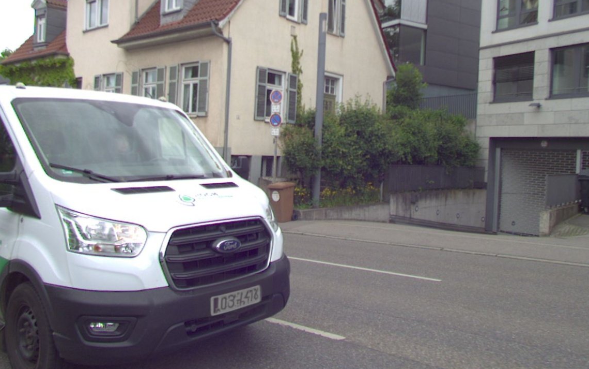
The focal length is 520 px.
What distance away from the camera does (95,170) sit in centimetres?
479

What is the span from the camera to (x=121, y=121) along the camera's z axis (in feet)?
18.7

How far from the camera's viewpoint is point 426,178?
20.3 metres

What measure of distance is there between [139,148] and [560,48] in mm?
20240

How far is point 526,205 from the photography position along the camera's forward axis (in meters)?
24.5

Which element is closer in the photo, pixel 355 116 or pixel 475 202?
pixel 355 116

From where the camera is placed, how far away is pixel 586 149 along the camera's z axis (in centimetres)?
2457

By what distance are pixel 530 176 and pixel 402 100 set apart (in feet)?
23.2

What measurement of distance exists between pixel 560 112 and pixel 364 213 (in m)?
9.78

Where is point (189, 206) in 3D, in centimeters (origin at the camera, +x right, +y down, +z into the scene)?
(-93, 18, 458)

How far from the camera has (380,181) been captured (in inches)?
705

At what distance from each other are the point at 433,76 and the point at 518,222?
1291cm

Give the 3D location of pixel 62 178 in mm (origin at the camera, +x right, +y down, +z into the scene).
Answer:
(-1970, -54, 4323)

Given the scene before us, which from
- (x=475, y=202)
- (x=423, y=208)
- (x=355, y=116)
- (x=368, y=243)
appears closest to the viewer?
(x=368, y=243)

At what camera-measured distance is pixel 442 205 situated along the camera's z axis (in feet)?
69.9

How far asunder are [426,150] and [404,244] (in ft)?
34.1

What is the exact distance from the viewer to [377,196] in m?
18.1

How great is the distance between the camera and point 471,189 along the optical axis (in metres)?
23.7

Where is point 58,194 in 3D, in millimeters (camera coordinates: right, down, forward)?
(-1835, 77, 3978)

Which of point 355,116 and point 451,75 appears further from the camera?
point 451,75

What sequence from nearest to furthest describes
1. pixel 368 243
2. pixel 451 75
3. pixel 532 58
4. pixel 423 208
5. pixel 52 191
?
pixel 52 191, pixel 368 243, pixel 423 208, pixel 532 58, pixel 451 75

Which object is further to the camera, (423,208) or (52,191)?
(423,208)

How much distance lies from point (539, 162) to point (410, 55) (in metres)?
19.2
